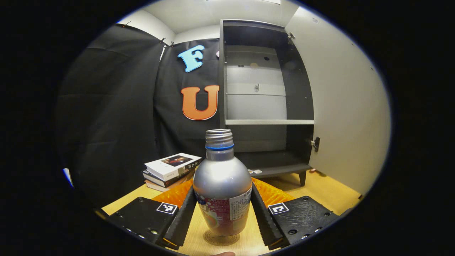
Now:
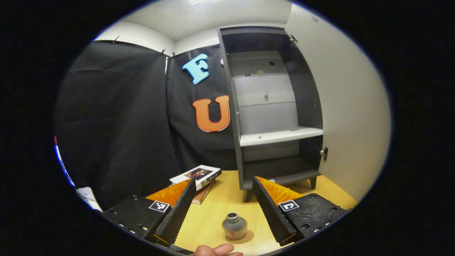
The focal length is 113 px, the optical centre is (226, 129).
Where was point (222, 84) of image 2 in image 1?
[214, 75]
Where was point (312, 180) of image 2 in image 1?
[301, 175]
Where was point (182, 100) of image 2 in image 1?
[171, 86]
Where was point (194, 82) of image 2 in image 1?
[187, 70]
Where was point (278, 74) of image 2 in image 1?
[271, 68]
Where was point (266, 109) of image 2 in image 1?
[255, 100]
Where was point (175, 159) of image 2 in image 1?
[155, 146]
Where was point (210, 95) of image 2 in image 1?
[200, 84]
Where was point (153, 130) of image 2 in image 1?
[137, 113]
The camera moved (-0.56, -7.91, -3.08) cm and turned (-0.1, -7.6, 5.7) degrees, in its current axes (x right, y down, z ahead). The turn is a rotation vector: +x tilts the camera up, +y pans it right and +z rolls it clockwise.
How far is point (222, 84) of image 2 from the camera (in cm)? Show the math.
In image 1: (214, 75)
Lens distortion: too large to triangulate
Estimated depth ≈ 83.2 cm
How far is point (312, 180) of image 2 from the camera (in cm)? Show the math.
In image 1: (301, 175)
Lens distortion: too large to triangulate
Estimated depth ≈ 35.0 cm
